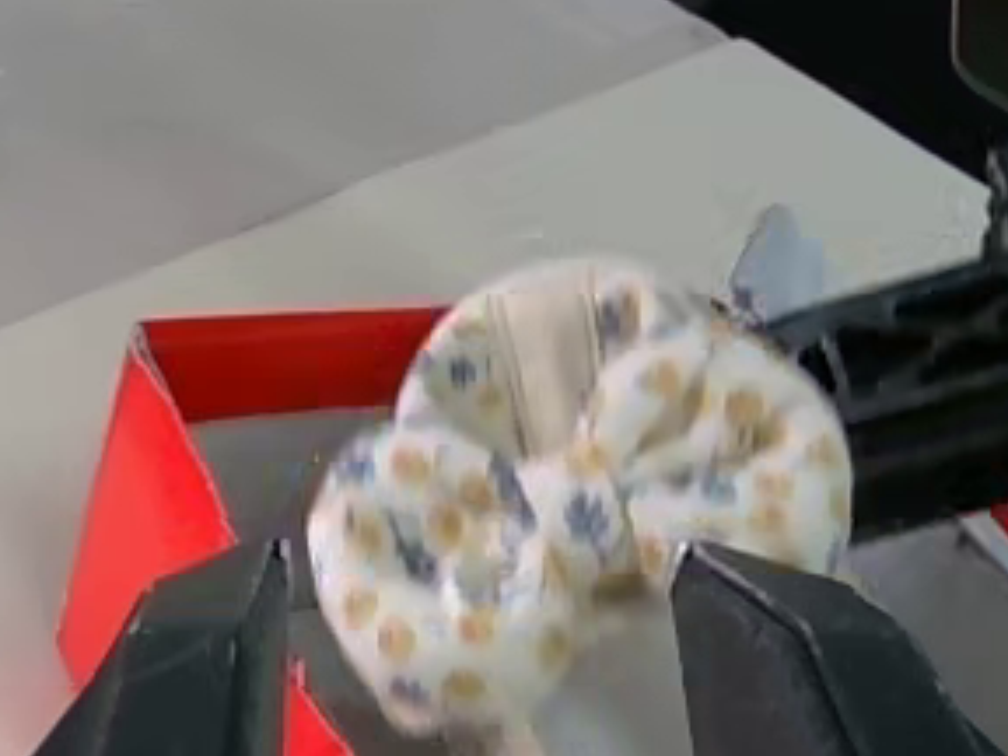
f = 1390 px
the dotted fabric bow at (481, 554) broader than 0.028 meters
yes
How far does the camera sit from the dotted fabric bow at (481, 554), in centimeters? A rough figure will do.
17 centimeters
